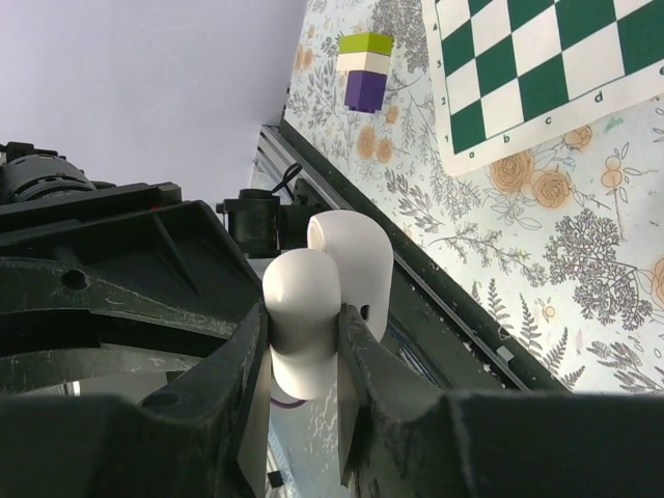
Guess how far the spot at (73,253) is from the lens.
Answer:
About 16.7 cm.
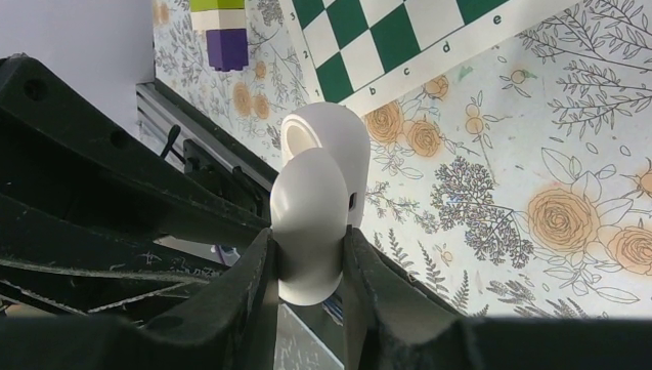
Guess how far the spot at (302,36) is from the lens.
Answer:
About 39.9 cm.
